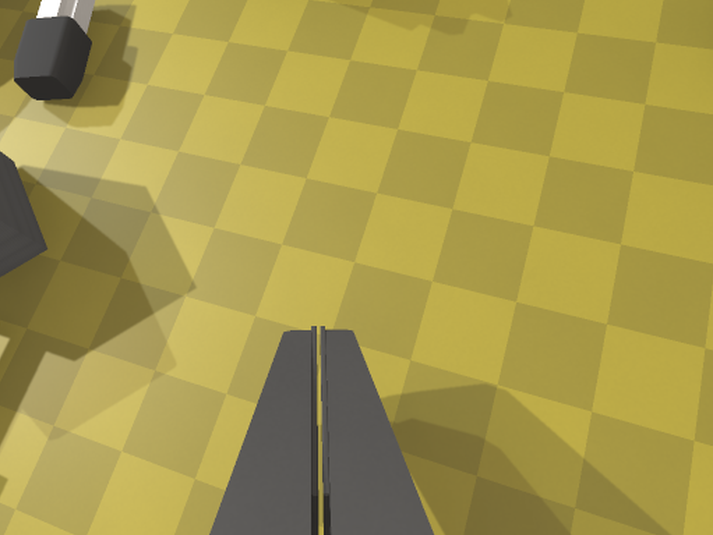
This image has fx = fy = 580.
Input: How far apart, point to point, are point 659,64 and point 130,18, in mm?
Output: 142
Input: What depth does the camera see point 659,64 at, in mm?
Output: 137
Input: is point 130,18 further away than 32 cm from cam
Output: no
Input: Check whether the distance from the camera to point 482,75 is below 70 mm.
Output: no
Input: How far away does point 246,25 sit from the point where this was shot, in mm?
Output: 159
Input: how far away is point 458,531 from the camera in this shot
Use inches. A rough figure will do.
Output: 4
